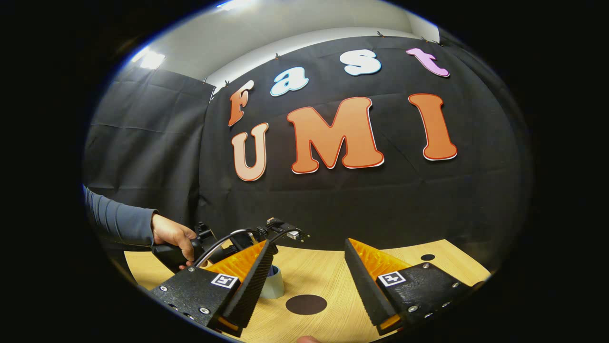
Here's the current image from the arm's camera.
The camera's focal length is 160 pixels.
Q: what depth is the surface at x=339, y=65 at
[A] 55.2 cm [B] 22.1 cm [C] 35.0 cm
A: [A]
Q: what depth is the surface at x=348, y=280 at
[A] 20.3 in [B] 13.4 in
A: [B]
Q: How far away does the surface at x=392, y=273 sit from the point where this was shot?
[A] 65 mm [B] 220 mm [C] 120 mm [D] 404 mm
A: [A]
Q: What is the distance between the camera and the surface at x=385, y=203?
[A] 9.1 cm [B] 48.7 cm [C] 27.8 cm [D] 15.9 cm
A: [B]
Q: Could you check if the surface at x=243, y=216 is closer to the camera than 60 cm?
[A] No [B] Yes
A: [A]
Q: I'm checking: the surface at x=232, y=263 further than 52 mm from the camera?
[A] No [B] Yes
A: [B]
